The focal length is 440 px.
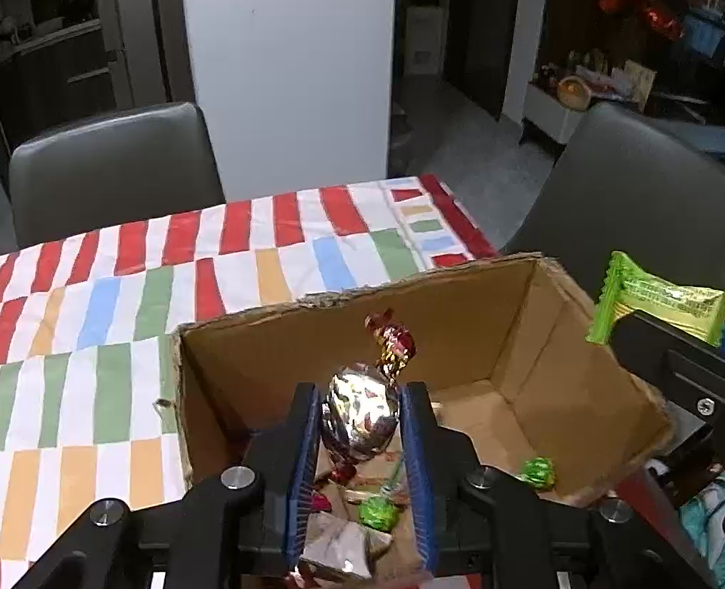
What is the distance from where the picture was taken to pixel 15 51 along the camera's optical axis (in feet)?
6.834

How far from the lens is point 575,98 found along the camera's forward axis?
6.142 ft

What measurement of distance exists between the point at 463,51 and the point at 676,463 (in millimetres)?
3203

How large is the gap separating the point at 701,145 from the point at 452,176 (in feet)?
6.247

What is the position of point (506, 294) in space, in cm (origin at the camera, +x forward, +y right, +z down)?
(28.7, 9.8, 0.0)

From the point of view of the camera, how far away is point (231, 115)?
3.931 feet

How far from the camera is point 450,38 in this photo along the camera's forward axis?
2.977m

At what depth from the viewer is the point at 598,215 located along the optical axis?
661 mm

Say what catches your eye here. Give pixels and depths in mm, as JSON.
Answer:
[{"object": "foil-wrapped candy", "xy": [360, 418], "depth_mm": 113}, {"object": "open cardboard box", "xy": [516, 363], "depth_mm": 326}]

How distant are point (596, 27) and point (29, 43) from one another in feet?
12.373

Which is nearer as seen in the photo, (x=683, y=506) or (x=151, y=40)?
(x=683, y=506)

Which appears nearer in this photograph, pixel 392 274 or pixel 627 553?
pixel 627 553

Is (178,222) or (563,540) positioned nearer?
(563,540)

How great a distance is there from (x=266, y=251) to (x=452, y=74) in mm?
3230

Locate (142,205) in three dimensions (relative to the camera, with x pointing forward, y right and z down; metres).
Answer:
(0.621, -0.346, -0.139)

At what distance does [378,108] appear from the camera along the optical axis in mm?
1320

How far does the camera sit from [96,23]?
2217 mm

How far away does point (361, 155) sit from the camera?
4.695ft
